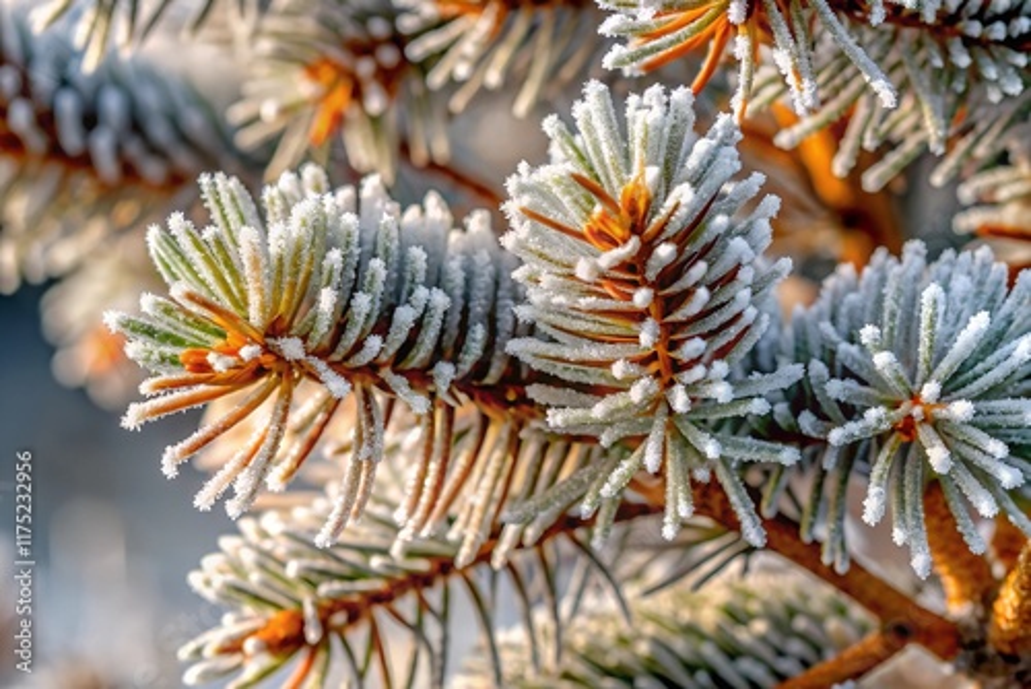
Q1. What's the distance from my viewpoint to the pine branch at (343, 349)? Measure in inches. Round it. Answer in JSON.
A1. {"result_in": 11}

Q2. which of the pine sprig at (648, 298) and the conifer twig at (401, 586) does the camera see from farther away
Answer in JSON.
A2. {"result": "conifer twig"}

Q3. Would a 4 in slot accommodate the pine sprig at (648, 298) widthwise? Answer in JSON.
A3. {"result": true}

